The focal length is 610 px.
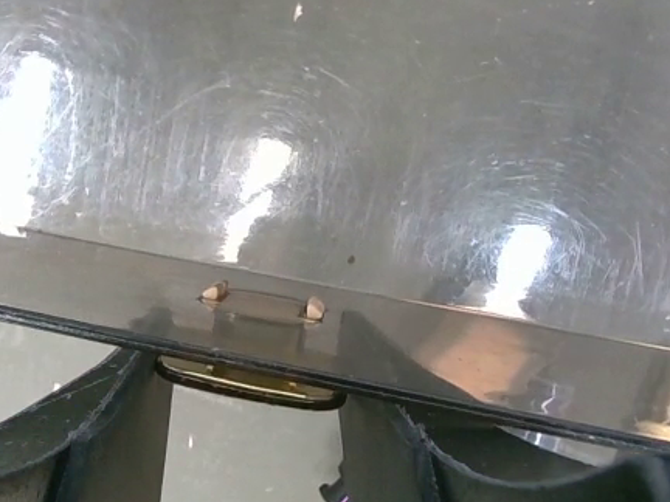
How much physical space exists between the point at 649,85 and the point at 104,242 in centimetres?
21.8

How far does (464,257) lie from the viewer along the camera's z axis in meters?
0.24

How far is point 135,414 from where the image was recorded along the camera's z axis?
98mm

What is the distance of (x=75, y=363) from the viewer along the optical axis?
0.25 m

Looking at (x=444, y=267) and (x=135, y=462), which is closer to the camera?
(x=135, y=462)

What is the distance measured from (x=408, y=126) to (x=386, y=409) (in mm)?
160

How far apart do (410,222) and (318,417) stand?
8.6 centimetres

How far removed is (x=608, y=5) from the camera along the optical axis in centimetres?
23.2

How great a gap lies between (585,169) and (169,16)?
17.1 cm

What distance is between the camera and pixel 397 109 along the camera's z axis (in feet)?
0.78

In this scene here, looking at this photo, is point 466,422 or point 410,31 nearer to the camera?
point 466,422

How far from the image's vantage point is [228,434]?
0.25 metres

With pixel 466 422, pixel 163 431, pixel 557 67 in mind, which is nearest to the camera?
pixel 466 422

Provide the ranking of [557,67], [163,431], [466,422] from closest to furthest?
[466,422] < [163,431] < [557,67]

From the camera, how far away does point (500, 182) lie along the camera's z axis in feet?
0.78

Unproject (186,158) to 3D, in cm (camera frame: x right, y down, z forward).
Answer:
(-6.0, -3.7, 24.1)

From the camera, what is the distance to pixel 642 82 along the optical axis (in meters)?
0.23

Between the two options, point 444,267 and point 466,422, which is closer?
point 466,422

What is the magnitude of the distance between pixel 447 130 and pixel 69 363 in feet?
0.60

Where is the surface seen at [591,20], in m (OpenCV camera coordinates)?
(0.094, -0.085, 0.232)

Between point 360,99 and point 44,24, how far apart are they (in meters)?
0.13

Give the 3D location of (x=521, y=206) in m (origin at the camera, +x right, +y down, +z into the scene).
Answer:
(0.070, -0.017, 0.238)

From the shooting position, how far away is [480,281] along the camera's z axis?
240 millimetres
